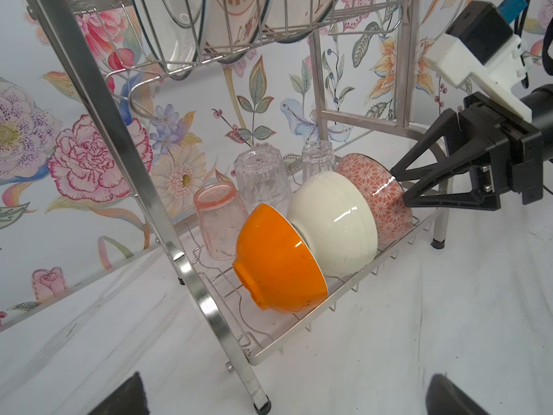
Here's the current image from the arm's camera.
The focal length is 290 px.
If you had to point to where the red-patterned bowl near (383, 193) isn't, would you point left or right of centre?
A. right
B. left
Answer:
B. left
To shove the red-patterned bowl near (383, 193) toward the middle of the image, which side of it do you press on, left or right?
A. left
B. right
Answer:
B. right
